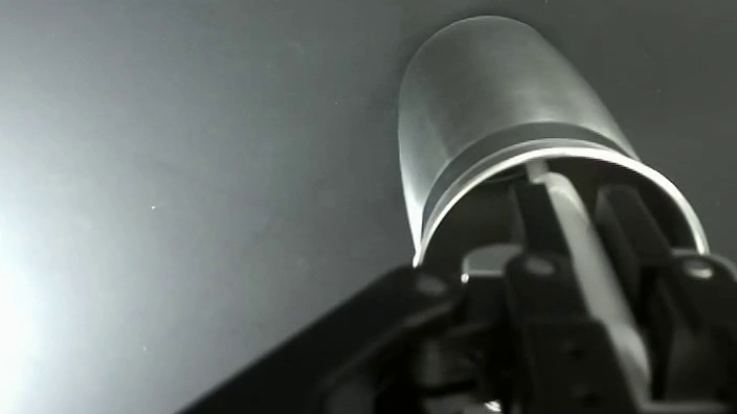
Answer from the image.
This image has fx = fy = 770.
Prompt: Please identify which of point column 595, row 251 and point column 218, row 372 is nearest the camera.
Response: point column 595, row 251

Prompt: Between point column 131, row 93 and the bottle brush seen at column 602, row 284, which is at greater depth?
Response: point column 131, row 93

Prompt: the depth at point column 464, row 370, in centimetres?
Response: 12.3

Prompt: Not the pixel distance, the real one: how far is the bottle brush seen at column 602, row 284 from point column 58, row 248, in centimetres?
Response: 40.1

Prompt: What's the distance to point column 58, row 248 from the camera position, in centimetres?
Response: 47.4

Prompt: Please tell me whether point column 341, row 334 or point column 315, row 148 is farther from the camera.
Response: point column 315, row 148

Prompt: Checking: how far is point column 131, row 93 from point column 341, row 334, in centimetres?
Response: 36.1

